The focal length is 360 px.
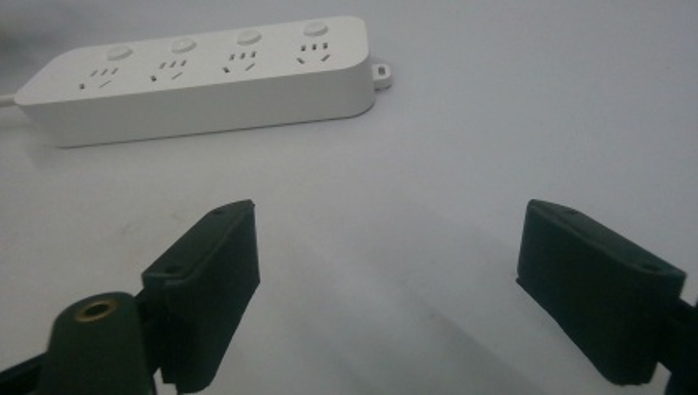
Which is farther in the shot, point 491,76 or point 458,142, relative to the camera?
point 491,76

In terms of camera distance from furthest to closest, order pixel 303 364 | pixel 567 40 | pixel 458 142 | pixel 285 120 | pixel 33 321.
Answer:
pixel 567 40 > pixel 285 120 > pixel 458 142 > pixel 33 321 > pixel 303 364

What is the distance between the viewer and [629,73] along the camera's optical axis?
215 millimetres

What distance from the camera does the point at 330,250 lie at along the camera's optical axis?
0.498ft

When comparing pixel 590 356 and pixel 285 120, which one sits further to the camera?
pixel 285 120

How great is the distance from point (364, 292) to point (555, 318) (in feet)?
0.226

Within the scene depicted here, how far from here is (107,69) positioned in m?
0.215

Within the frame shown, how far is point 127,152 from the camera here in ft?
0.692

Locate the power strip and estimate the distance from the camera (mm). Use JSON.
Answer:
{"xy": [198, 76], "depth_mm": 197}

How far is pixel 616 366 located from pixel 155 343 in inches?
3.39

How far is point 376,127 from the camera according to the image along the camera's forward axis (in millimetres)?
203

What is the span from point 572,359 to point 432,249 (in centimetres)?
5.9

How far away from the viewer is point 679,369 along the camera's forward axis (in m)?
0.060

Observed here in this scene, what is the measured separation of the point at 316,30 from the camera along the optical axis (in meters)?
0.215

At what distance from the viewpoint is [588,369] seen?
0.370 feet

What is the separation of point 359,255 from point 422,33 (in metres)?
0.202

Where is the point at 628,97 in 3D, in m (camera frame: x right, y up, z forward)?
(0.158, 0.056, 0.200)

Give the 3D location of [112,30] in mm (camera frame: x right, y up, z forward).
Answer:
(-226, 160, 341)
